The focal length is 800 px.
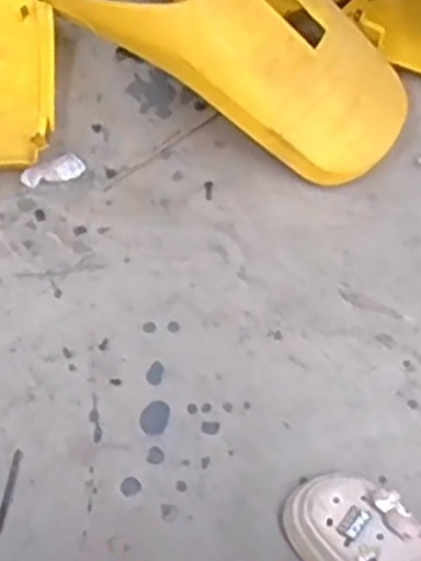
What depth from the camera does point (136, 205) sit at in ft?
3.591

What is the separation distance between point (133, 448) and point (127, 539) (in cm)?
10.1

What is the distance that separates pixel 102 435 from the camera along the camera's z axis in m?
0.904

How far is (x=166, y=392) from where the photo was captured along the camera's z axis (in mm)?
946

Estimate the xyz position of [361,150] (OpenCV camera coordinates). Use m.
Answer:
(0.206, -0.178, 1.123)

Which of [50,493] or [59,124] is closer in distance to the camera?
[50,493]

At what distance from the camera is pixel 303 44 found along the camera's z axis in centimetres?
109.0

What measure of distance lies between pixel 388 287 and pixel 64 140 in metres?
0.500

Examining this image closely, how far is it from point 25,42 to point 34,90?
85 millimetres

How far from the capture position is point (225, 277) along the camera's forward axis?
104.6 centimetres

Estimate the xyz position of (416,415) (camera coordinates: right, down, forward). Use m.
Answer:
(0.242, 0.161, 0.965)

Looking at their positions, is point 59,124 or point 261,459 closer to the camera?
point 261,459

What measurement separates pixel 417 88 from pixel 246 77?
0.319 metres

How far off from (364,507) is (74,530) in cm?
30.9

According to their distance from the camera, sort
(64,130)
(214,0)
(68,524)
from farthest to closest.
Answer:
(64,130) > (214,0) > (68,524)

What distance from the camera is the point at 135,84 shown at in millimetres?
1215

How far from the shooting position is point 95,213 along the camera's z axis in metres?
1.082

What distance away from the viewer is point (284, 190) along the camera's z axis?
112.3 centimetres

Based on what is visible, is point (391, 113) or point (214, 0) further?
point (391, 113)

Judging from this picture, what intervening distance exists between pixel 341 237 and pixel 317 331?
0.484 feet

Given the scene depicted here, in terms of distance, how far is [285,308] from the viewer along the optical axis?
1.029 metres

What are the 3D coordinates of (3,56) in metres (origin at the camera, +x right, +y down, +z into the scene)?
(-0.315, -0.342, 1.201)

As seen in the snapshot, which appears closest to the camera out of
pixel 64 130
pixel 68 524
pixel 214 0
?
pixel 68 524
